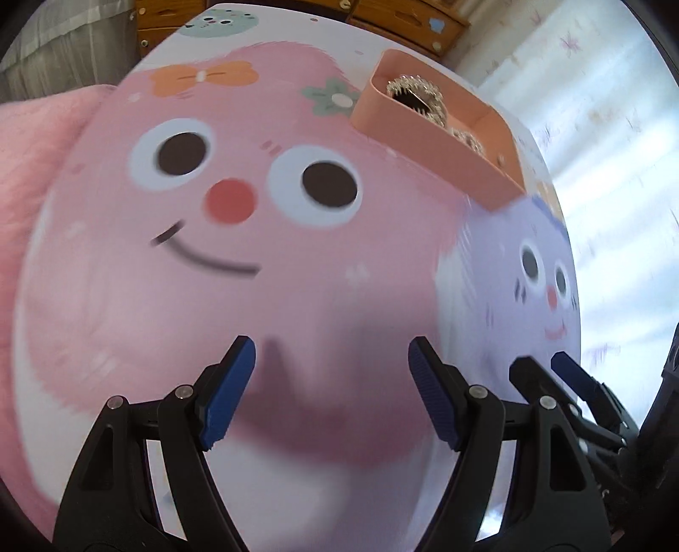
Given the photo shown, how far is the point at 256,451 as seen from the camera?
0.391ft

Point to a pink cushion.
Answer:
(34, 161)

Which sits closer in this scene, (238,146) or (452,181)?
(238,146)

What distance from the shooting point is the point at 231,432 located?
11.9cm

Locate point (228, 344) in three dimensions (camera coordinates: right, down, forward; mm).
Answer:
(-58, 43, 133)

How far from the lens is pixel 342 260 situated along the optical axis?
0.550 feet

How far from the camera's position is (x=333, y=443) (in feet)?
0.438

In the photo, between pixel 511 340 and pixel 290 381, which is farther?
pixel 511 340

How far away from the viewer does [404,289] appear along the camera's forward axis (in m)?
0.176

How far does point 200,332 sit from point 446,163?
0.756 ft

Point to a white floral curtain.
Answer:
[615, 128]

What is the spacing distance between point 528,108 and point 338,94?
0.525 meters

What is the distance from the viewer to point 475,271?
20.4 centimetres

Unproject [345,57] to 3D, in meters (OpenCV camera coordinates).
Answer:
(0.016, -0.257, 0.243)

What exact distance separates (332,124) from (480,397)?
21.6 cm

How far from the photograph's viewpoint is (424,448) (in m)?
0.149

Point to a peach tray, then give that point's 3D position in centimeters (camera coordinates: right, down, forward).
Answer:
(441, 147), at (9.2, -10.1, 19.0)

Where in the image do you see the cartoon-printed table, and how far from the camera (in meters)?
[255, 297], 0.144 meters

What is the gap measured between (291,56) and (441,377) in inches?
12.34

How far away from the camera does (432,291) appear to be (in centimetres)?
18.3

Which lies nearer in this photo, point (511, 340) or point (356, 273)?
point (356, 273)
